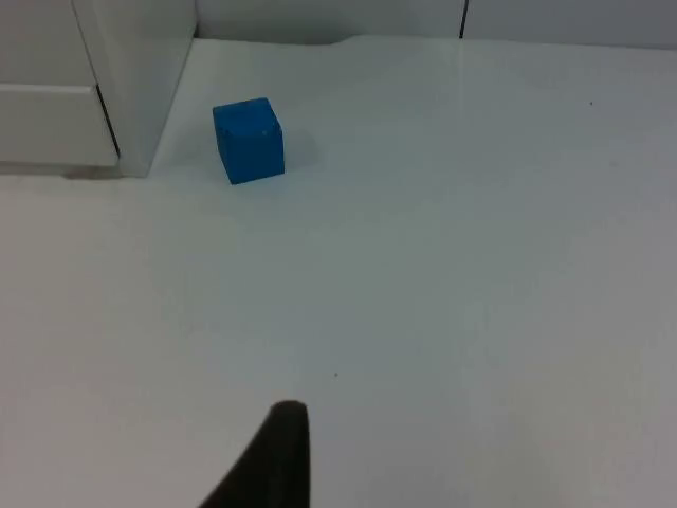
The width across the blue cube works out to 2 in.
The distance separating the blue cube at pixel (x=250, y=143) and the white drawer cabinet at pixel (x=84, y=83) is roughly 5 in.
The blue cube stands 2 in high.
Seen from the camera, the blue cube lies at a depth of 21 in.
